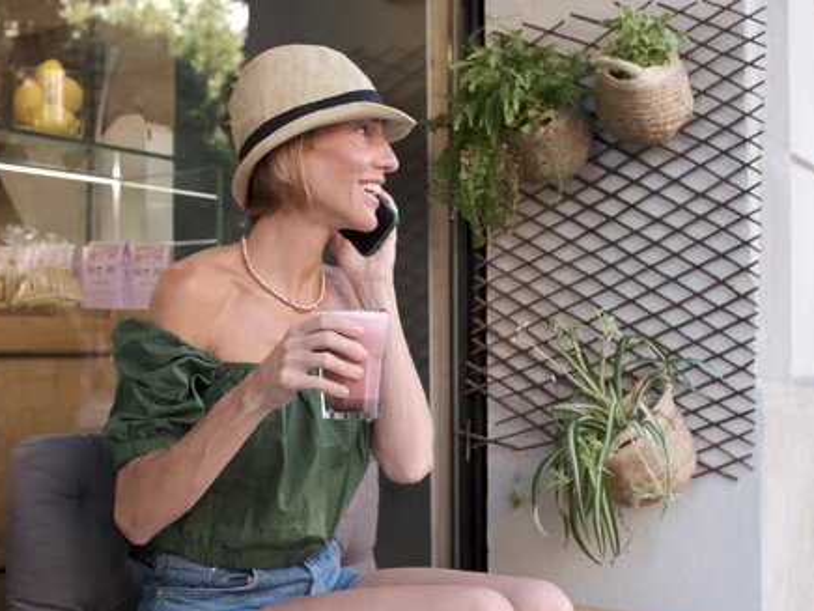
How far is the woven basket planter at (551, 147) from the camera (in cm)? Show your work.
Edge pixels: (511, 141), (591, 141)
Actual span ≈ 19.9 cm
Span in pixels = 591 − 511 = 80 px
Focal length ≈ 1220 px
Depth = focal length × actual span / span in pixels = 1220 × 19.9 / 80 = 303.5 cm
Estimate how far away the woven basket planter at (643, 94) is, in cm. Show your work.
Edge pixels: (594, 100), (694, 100)
Actual span ≈ 23.4 cm
Span in pixels = 694 − 594 = 100 px
Depth = focal length × actual span / span in pixels = 1220 × 23.4 / 100 = 285.5 cm
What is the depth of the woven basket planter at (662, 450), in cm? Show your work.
Edge pixels: (670, 384), (623, 506)
Actual span ≈ 30.9 cm
Span in pixels = √((670 − 623)² + (506 − 384)²) = 131 px
Depth = focal length × actual span / span in pixels = 1220 × 30.9 / 131 = 287.8 cm
